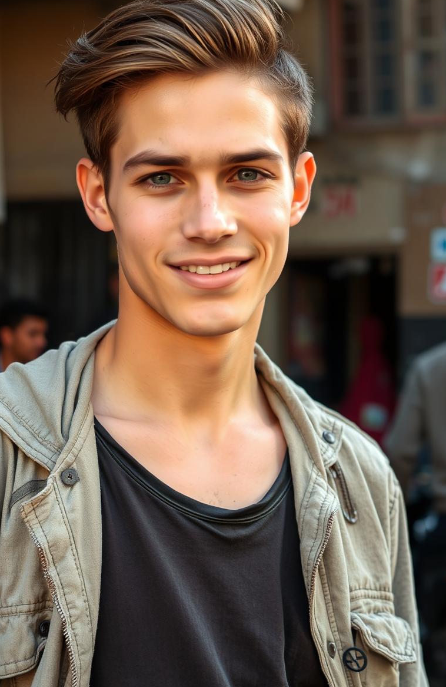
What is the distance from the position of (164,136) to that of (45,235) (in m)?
7.14

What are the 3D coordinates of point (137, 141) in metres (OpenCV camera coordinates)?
(-0.16, -0.39, 1.92)

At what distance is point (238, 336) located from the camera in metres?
2.07

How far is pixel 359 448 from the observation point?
233cm

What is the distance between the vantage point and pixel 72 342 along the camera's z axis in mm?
2179

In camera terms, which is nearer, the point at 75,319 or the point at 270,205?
the point at 270,205

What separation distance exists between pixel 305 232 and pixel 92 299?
1.97 m

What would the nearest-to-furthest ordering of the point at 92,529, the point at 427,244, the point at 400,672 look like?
the point at 92,529 → the point at 400,672 → the point at 427,244

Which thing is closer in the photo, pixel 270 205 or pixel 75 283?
pixel 270 205

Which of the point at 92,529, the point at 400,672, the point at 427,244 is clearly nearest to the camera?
the point at 92,529

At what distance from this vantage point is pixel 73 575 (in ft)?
5.80

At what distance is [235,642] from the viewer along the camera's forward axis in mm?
1920

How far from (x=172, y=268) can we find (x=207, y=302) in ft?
0.31

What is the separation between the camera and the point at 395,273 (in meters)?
10.1

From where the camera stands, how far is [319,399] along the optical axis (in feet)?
32.7

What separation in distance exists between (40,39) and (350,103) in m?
2.76

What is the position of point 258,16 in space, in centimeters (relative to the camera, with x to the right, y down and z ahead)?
(7, -67, 205)

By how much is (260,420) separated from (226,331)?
377 millimetres

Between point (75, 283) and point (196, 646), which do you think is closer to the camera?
point (196, 646)

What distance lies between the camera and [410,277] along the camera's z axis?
27.8ft

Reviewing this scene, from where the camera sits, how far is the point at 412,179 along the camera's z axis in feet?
27.8

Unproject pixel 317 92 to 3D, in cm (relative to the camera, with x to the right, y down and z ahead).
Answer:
(81, -216, 858)

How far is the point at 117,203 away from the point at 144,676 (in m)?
0.90
